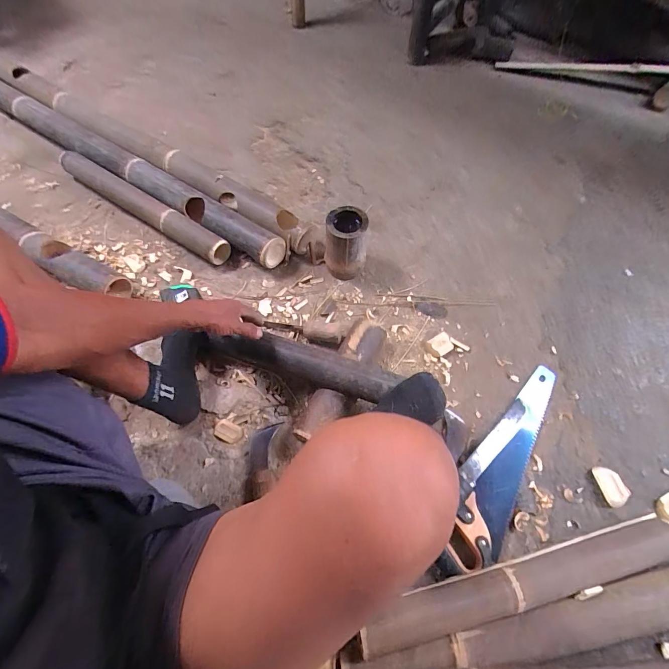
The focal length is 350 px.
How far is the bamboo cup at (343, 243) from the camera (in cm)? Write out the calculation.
Endpoints: (348, 205), (346, 280)
Real span ~ 17.7 cm
Span in pixels = sqrt((348 - 346)**2 + (280 - 205)**2) = 75 px
Depth = focal length * real span / span in pixels = 350 * 17.7 / 75 = 82.6 cm
